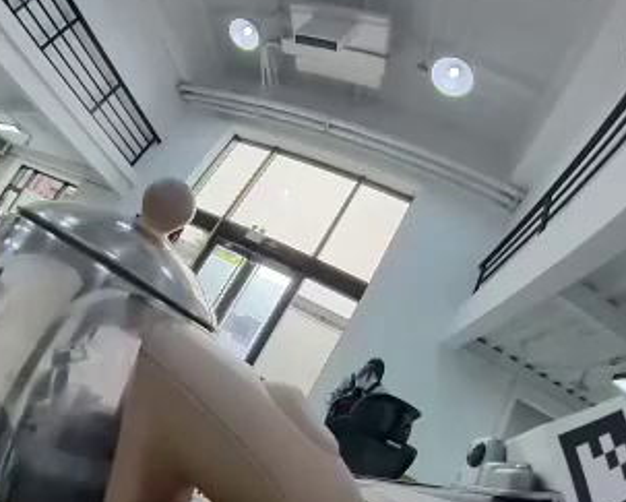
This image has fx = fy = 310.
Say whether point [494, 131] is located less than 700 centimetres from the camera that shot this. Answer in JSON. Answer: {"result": true}
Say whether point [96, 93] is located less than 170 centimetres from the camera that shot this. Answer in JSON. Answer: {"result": false}
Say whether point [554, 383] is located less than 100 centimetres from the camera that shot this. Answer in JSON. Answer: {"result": false}
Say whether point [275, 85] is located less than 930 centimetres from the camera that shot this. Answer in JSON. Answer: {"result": true}
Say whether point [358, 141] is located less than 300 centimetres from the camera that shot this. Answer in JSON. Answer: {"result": false}
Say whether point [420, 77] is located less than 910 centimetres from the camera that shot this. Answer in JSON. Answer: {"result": true}
